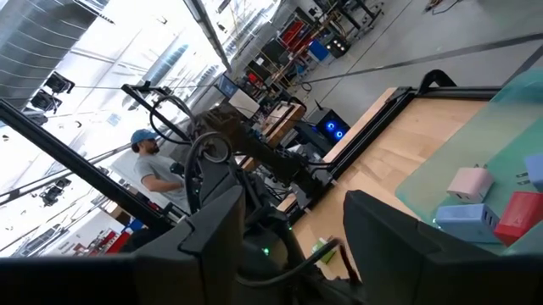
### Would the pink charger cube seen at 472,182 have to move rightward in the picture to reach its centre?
no

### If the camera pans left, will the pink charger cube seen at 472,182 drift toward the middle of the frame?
no

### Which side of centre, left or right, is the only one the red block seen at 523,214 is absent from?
left

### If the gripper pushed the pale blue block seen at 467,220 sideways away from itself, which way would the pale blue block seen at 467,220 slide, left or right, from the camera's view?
right

